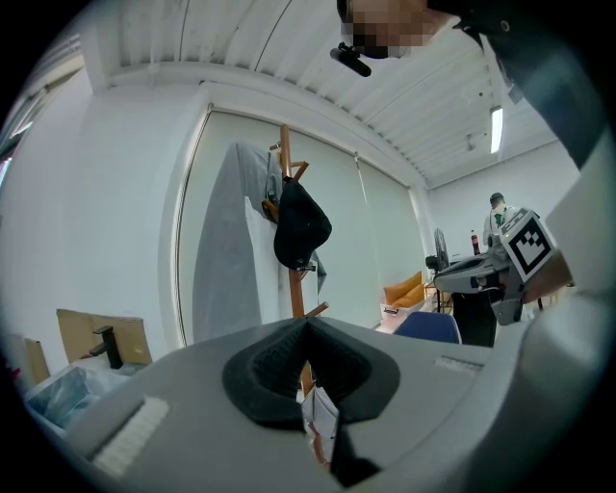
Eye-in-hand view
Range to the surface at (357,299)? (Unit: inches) The depth is 51.3 in.
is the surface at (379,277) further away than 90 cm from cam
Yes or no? Yes
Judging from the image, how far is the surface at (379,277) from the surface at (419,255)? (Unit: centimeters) Approximately 146.7 cm.
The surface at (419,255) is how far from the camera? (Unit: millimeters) I'd estimate 2309 mm.
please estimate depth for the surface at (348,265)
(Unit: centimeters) About 131.3 cm from the camera.
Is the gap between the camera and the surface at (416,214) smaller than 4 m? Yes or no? Yes
